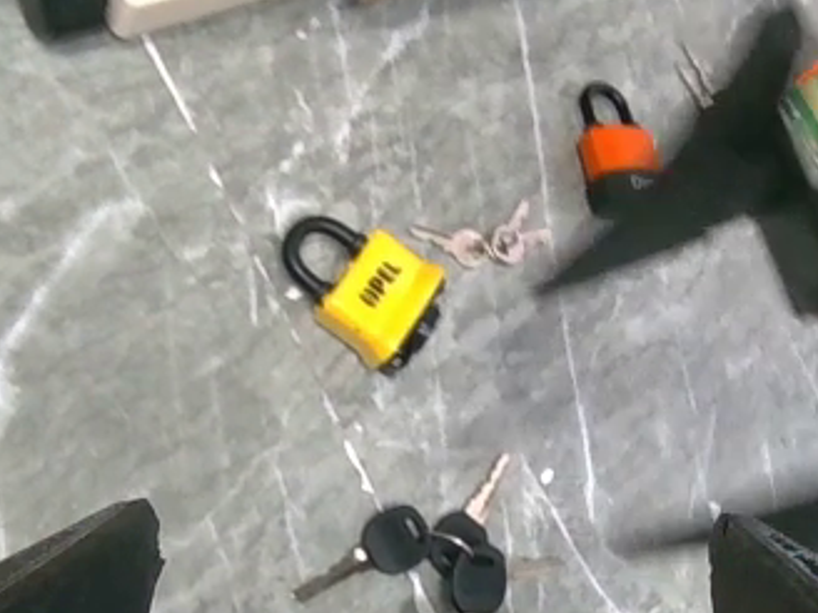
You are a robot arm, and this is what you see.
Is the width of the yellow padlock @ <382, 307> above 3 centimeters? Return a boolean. True
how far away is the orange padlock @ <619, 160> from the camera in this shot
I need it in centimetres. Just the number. 49.3
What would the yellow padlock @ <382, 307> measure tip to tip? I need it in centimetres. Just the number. 7.1
